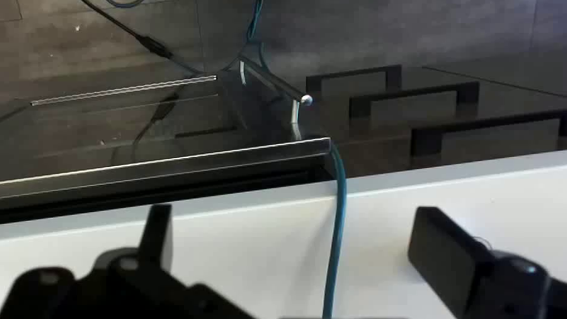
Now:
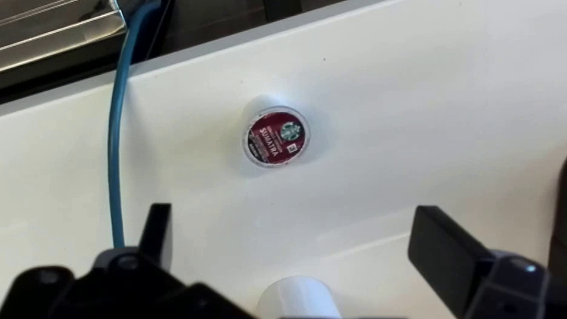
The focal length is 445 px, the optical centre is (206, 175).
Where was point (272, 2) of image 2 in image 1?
[420, 143]
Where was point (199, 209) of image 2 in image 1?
[365, 305]
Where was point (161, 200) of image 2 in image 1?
[337, 293]
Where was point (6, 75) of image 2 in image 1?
[220, 171]
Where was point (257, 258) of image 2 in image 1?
out of view
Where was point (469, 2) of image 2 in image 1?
out of view
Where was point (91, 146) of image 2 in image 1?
[297, 242]
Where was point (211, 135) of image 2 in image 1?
[394, 247]
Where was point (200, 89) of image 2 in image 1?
[398, 210]
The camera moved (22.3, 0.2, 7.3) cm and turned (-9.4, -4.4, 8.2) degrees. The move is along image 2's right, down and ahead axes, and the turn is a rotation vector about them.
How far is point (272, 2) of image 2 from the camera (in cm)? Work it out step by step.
Match in image 1: (420, 143)
Lens distortion: small
Without the rotation = (420, 143) rotated by (9.4, 4.4, -8.2) degrees = (459, 30)
Parallax in x = 459 - 272 = 187 px
Pixels from centre = 459 - 206 = 253 px
Depth = (focal length × move right - pixels from centre × move ahead) / parallax = (445 × 22.3 - 253 × 7.3) / 187 = (9923.5 - 1846.9) / 187 = 8076.6 / 187 = 43.2 cm
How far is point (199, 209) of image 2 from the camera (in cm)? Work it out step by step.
Match in image 1: (365, 305)
Lens distortion: small
Without the rotation = (365, 305) rotated by (9.4, 4.4, -8.2) degrees = (411, 206)
Parallax in x = 411 - 199 = 212 px
Pixels from centre = 411 - 206 = 205 px
Depth = (focal length × move right - pixels from centre × move ahead) / parallax = (445 × 22.3 - 205 × 7.3) / 212 = (9923.5 - 1496.5) / 212 = 8427 / 212 = 39.8 cm
